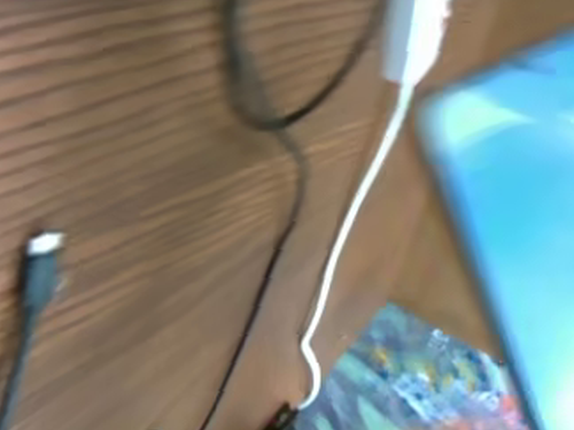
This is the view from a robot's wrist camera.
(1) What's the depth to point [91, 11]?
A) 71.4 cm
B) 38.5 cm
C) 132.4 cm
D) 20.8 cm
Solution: D) 20.8 cm
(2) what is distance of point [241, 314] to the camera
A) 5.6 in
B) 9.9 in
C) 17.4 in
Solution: C) 17.4 in
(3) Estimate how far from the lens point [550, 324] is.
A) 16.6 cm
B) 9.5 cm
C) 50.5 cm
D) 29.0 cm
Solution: A) 16.6 cm
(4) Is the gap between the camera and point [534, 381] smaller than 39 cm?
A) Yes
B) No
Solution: A) Yes
